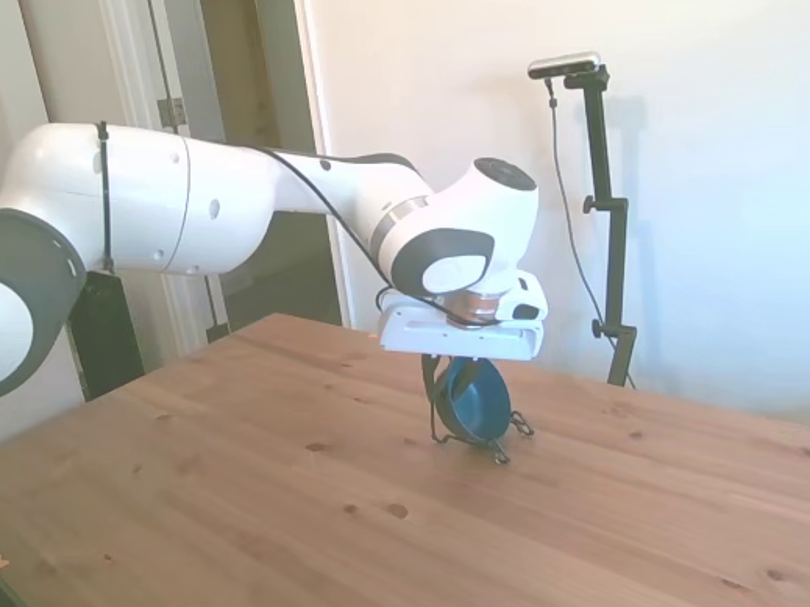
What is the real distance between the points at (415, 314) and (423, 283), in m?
0.126
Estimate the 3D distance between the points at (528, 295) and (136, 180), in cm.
45.1
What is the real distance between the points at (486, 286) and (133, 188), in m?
0.380
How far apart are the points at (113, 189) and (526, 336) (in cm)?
50.2
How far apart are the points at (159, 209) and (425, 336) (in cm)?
39.2
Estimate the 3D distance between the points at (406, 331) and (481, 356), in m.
0.102
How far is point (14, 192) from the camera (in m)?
0.402
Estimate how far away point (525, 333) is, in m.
0.726
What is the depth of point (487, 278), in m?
0.649
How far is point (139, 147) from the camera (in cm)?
43.3
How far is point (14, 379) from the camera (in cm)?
35.5
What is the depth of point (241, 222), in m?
0.468
